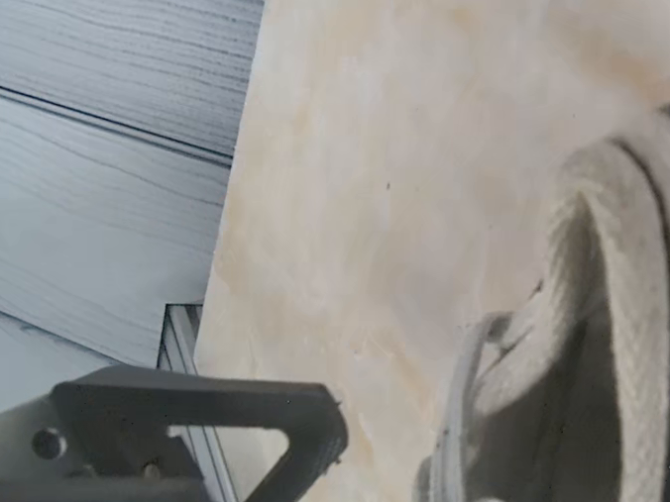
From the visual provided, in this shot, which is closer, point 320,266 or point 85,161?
point 320,266

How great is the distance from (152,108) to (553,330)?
489mm

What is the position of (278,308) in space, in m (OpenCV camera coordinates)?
(-0.028, 0.033, 0.408)

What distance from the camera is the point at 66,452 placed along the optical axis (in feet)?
0.573

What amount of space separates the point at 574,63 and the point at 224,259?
347 millimetres

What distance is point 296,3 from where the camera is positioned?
405 millimetres

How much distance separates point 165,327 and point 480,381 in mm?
541

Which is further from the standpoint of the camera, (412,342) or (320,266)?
(320,266)

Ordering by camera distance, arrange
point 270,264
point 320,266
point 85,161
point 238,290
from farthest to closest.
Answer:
point 85,161, point 238,290, point 270,264, point 320,266

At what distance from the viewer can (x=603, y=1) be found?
7.39 inches

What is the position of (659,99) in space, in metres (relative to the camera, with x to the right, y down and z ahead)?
(0.085, -0.038, 0.165)

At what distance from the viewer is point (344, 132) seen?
341 mm

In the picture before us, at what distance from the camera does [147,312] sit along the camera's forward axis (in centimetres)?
63.3

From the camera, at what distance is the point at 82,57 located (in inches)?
21.22

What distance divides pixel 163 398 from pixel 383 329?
13.7cm

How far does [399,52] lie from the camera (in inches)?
11.71

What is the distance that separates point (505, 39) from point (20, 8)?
15.30 inches

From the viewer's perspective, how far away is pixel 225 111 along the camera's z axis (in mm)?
562

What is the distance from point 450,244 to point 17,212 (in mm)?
421

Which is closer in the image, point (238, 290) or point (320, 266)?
point (320, 266)

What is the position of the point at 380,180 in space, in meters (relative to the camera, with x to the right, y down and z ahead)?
(0.022, -0.028, 0.305)

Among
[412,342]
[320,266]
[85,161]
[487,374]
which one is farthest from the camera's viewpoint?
[85,161]

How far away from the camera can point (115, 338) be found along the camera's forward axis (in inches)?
25.64
